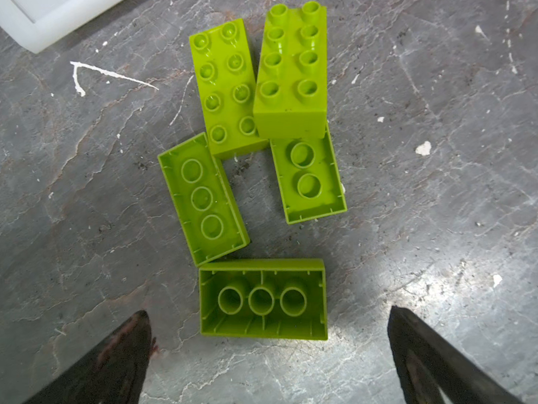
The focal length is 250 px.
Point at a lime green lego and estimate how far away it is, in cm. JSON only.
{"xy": [193, 171], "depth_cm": 14.2}
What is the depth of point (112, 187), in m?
0.161
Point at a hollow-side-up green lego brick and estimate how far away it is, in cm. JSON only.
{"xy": [262, 297], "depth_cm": 12.6}
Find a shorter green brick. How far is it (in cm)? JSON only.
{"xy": [310, 186], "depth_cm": 13.2}
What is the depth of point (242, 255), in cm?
14.6
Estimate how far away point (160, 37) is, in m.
0.159
